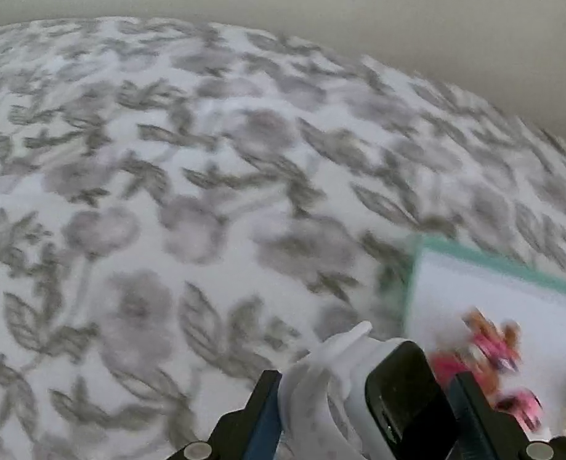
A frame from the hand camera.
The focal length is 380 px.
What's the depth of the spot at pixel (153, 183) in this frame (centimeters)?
approximately 30.2 centimeters

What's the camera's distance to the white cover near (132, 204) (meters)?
approximately 0.289 meters

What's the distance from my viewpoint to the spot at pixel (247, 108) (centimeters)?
approximately 35.7 centimeters

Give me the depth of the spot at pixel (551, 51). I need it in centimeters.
approximately 37.1 centimeters

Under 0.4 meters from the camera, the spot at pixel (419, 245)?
yes

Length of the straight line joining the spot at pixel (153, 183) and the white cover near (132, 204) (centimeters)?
approximately 2.5 centimeters

